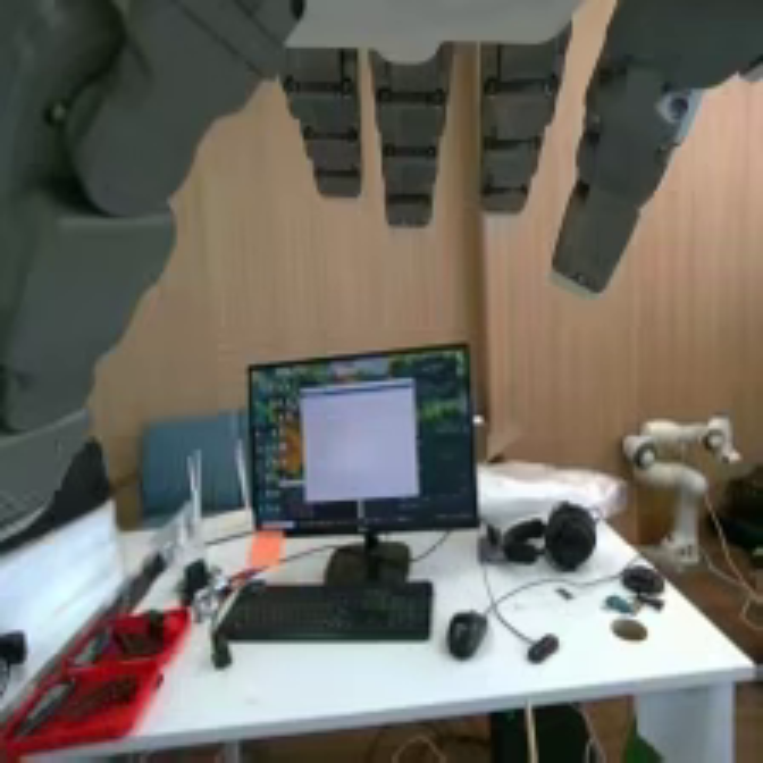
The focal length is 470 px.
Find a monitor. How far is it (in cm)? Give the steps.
Pixel: (362, 441)
Opposite edges: (252, 464), (470, 454)
Size in pixels = √((470 − 252)² + (464 − 454)²) = 218 px
Actual size ≈ 51.7 cm
Distance from the camera = focal length × actual size ÷ size in pixels = 470 × 51.7 ÷ 218 = 111.5 cm
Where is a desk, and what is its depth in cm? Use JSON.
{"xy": [509, 665], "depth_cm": 79.0}
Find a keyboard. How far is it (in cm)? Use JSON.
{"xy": [328, 614], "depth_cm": 94.0}
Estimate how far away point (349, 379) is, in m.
1.097
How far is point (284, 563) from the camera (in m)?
1.169
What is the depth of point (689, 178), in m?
2.568
